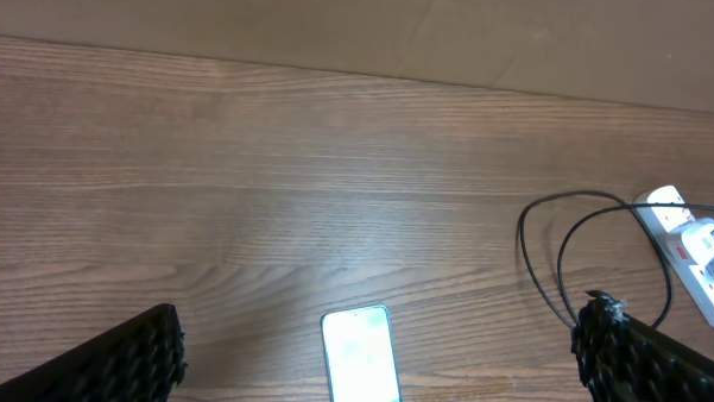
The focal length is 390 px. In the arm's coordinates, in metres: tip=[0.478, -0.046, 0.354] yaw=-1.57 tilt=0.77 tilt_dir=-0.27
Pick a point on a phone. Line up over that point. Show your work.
Phone: pixel (362, 376)
Going straight down, the gripper lands at: (287, 304)
Gap right in the image ≈ 0.084 m
Gap up in the image ≈ -0.076 m
Image right, in the arm's axes = (cos(yaw), sin(yaw)) = (cos(-1.57), sin(-1.57)) = (0.001, -1.000)
Image up, in the arm's axes = (-sin(yaw), cos(yaw)) = (1.000, 0.001)
Move = gap right × image right + gap up × image up = 0.084 × (0.001, -1.000) + (-0.076) × (1.000, 0.001) = (-0.076, -0.084) m
Goal = tip + move = (0.478, -0.046) + (-0.076, -0.084) = (0.402, -0.130) m
Length of the move = √((-0.076)² + (-0.084)²) = 0.113 m
Lined up to begin with (within 0.02 m)? 0.113 ≥ 0.02, so no
